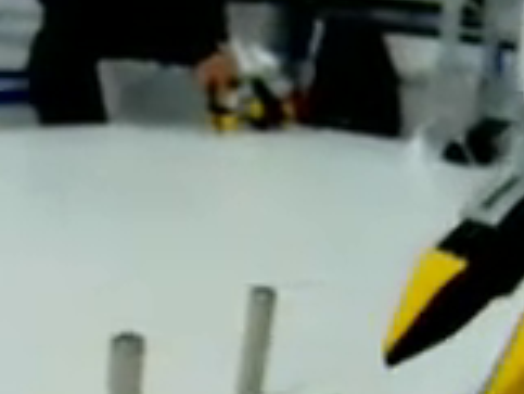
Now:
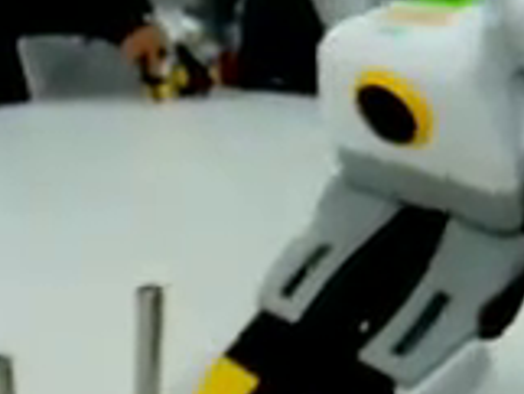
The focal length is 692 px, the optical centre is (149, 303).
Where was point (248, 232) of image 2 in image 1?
[331, 258]
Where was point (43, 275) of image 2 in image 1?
[137, 281]
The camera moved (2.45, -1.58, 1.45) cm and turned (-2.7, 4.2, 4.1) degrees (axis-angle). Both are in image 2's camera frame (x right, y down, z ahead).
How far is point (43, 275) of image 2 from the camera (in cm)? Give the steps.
Same point in image 1: (137, 281)
Lens distortion: small
Corrected for the turn = (137, 281) rotated by (2.7, -4.2, -4.1) degrees = (83, 251)
Shift in x = 83 - 43 = 40 px
Pixels from centre = 83 - 149 = -66 px
Depth = (focal length · move right - pixels from centre · move ahead) / shift = (692 · 2.45 - (-66) · 1.45) / 40 = (1695.4 - (-95.7)) / 40 = 1791.1 / 40 = 44.8 cm
